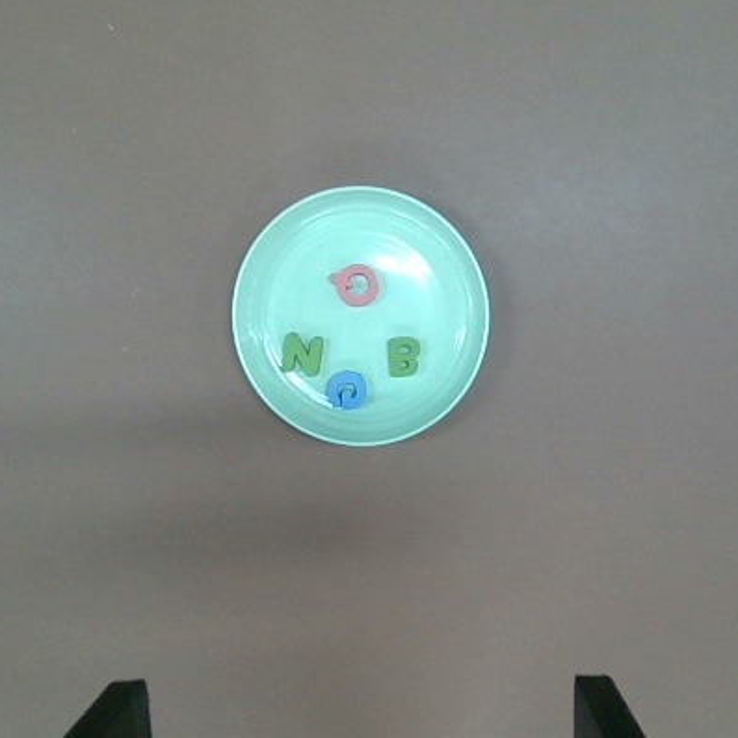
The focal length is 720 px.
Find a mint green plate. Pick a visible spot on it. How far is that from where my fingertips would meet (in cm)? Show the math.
Where the fingertips would meet: pixel (362, 690), depth ≈ 16.4 cm
Mint green plate: pixel (361, 296), depth ≈ 57.1 cm
Forward = object depth − fingertip depth = 57.1 − 16.4 = 40.7 cm
Right of the fingertips ≈ -2.7 cm
Down from the fingertips ≈ -16.5 cm
Straight-line distance = √(forward² + right² + down²) = √(40.7² + (-2.7)² + (-16.5)²) = 44.0 cm
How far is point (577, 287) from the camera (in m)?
0.57
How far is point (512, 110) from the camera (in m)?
0.55
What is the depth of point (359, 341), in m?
0.58
